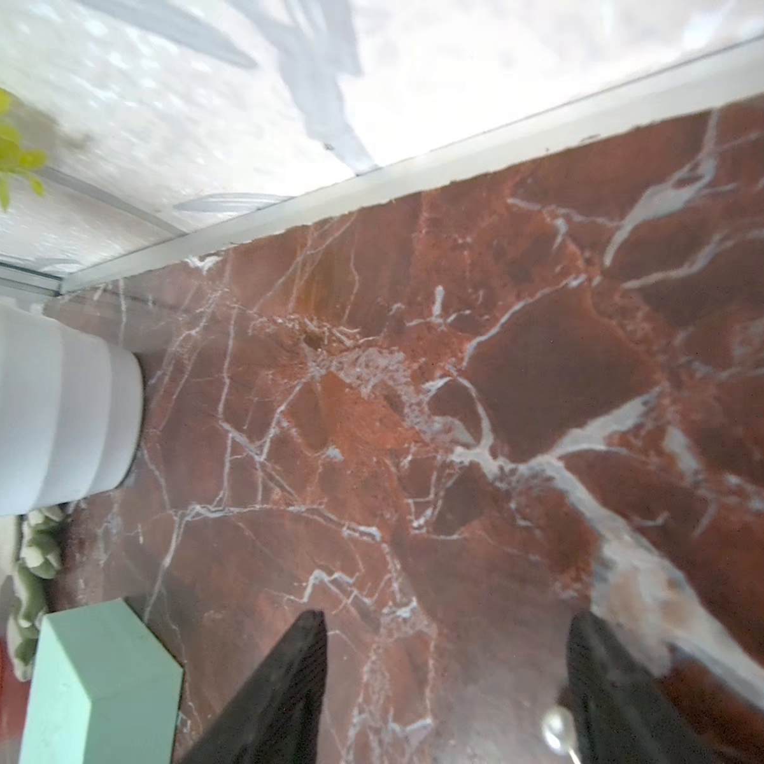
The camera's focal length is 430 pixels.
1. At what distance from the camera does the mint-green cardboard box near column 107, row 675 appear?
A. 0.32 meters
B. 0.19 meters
B.
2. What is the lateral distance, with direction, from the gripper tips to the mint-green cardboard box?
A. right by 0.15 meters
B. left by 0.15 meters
B.
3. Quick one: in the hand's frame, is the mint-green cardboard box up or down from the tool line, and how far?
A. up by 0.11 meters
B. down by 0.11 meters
B.
